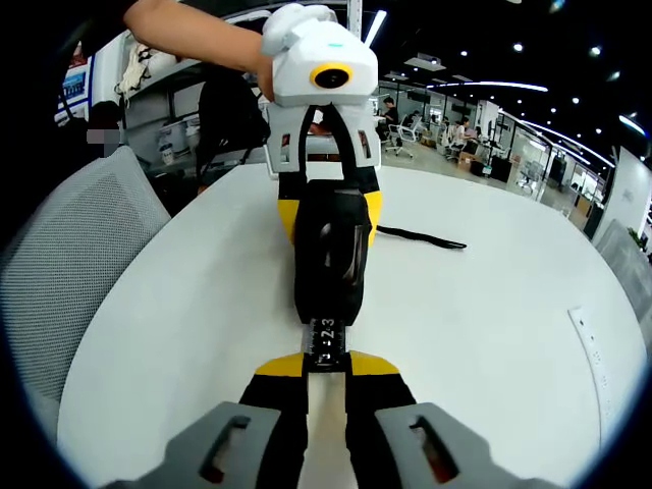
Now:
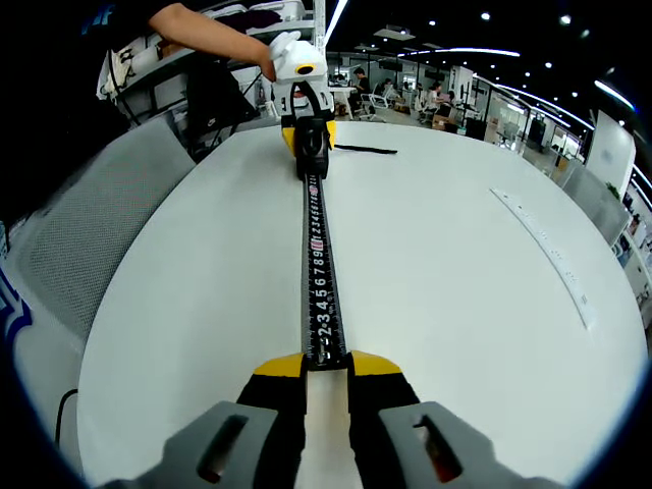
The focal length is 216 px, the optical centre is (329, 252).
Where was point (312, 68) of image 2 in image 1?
[347, 76]
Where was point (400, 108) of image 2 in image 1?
[427, 142]
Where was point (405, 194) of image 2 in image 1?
[483, 364]
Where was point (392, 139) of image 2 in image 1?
[447, 205]
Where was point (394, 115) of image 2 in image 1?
[421, 149]
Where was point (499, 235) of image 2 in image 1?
[568, 409]
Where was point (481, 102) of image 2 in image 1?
[505, 139]
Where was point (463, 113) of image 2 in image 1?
[489, 151]
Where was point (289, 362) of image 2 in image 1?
on the gripper
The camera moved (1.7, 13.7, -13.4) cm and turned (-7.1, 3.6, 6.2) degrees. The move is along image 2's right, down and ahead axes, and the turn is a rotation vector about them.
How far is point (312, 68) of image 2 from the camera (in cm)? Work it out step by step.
Same point in image 1: (347, 76)
Lens distortion: too large to triangulate
Estimated depth: about 22.6 cm
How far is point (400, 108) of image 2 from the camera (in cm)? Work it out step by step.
Same point in image 1: (427, 142)
Lens distortion: too large to triangulate
Estimated depth: about 461.8 cm
